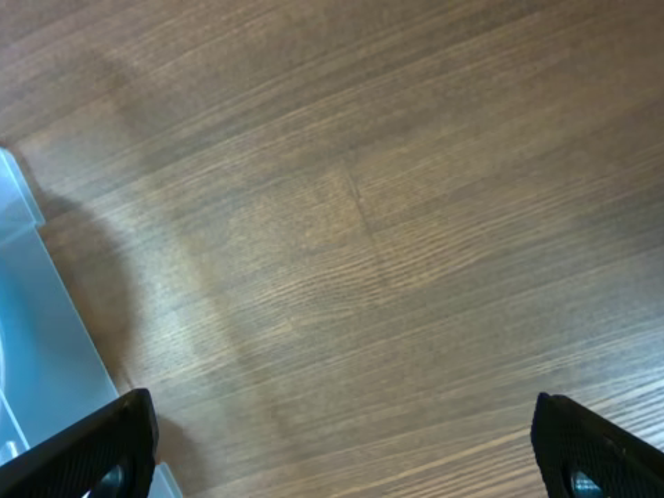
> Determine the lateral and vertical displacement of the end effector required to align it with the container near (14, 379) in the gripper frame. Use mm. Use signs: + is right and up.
-206, -112
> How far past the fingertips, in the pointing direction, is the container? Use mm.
137
